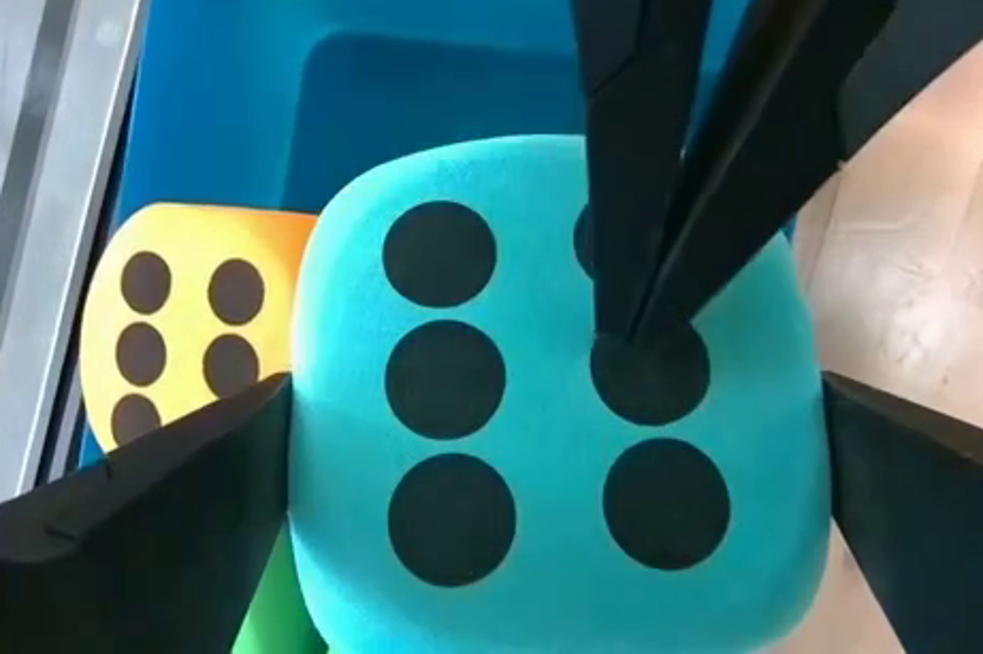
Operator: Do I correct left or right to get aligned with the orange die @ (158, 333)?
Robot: left
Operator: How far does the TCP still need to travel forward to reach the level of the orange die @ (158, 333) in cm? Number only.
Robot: 6.8
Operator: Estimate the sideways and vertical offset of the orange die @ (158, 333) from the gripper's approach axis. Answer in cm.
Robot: left 9.9; down 2.1
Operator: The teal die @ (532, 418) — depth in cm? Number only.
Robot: 9.7
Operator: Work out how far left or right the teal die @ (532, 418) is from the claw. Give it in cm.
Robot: left 0.5
